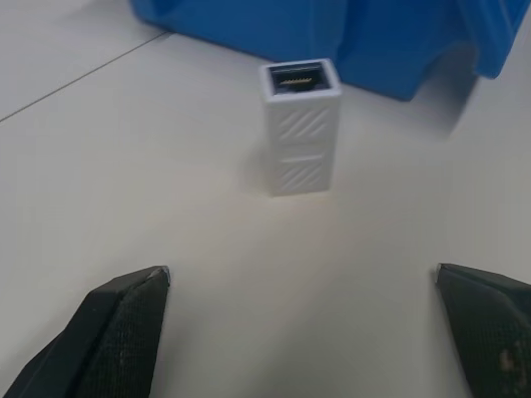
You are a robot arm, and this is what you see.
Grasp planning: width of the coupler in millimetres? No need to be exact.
20mm
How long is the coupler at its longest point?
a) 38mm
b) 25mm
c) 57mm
a
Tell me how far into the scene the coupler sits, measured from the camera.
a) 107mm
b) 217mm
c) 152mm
a
